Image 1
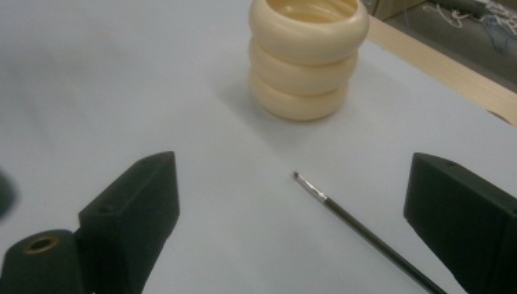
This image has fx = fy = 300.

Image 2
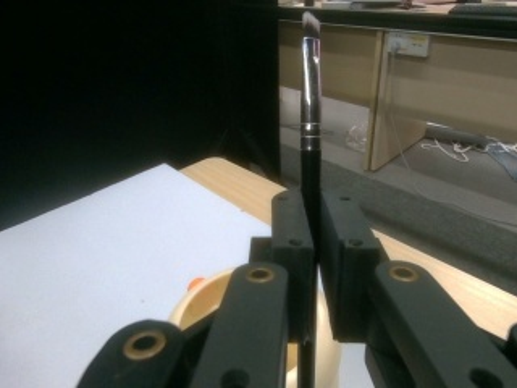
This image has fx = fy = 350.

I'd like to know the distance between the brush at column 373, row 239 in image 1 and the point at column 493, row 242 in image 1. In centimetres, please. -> About 16.8 centimeters apart.
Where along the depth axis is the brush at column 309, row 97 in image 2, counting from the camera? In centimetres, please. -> The depth is 10.7 centimeters.
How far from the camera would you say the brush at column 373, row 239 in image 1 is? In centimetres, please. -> About 22.4 centimeters from the camera.
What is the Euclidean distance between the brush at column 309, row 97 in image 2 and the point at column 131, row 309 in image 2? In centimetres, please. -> About 29.7 centimeters, straight-line.
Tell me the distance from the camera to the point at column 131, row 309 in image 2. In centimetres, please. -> Depth: 33.3 centimeters.
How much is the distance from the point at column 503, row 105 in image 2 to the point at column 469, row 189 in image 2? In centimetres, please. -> Looks like 50.0 centimeters.
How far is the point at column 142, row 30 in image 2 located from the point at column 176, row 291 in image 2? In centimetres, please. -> Looks like 90.7 centimeters.
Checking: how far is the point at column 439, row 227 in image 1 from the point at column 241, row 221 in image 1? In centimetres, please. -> It comes to 16.6 centimeters.
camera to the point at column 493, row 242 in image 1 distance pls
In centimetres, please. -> Maybe 6.7 centimeters.
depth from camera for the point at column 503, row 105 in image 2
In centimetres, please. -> 134.0 centimeters or so.
